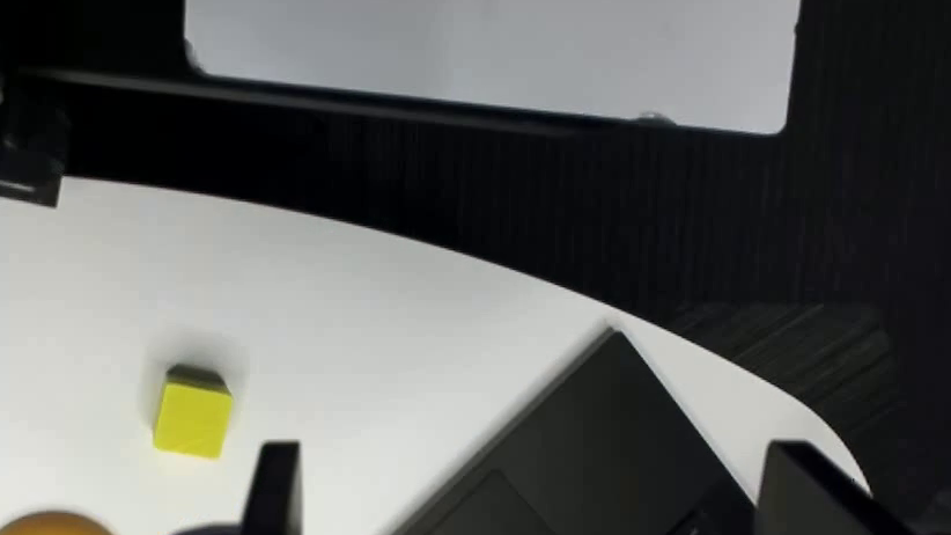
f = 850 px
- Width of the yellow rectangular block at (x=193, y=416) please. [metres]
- 0.031m, roughly.
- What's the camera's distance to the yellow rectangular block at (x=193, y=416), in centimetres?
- Close to 38.3cm.
